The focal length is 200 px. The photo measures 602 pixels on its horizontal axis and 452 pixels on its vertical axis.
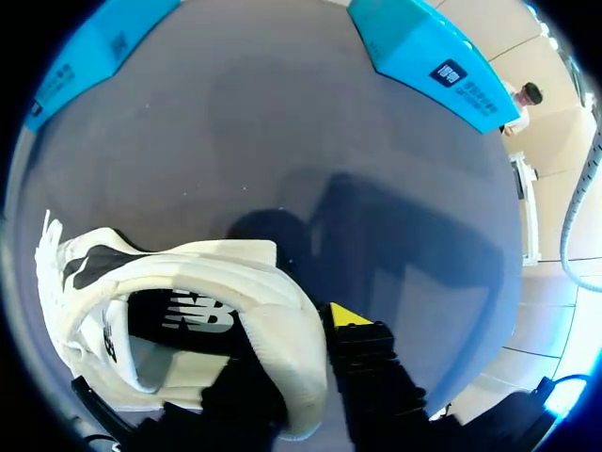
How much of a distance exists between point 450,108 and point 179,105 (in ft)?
1.47

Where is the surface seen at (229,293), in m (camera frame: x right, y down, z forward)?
(-0.034, 0.025, 0.072)

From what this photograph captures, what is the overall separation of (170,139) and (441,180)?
0.33 meters

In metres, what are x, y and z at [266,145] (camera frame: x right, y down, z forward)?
(-0.042, -0.077, 0.162)

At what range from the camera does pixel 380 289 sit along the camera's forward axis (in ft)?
0.61

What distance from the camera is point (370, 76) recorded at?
0.21m

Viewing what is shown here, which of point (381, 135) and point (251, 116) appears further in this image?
point (381, 135)

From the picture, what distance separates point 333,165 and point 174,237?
0.16 metres

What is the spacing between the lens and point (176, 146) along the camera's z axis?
0.14 m

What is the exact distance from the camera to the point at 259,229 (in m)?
0.16

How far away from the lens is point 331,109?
0.609 feet

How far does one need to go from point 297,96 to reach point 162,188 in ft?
0.53

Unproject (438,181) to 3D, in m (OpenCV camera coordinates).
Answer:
(0.173, -0.070, 0.230)

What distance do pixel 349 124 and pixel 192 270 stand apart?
7.85 inches

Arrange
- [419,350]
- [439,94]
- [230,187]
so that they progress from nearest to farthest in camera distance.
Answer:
[230,187]
[419,350]
[439,94]

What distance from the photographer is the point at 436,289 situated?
0.21 m

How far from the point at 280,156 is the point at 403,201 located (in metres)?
0.14

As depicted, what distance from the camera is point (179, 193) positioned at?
0.14 meters

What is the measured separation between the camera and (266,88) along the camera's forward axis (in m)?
0.17

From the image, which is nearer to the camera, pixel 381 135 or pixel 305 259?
pixel 305 259

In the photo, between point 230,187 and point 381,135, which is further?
point 381,135

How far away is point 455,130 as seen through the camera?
0.27m

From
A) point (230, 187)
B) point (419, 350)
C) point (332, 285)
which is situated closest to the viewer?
point (230, 187)
